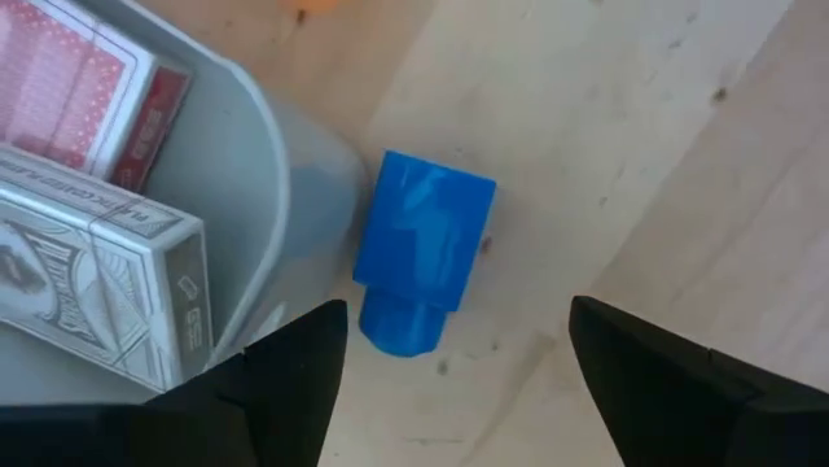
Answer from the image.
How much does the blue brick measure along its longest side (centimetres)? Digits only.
5.5
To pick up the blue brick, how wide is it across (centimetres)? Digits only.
3.1
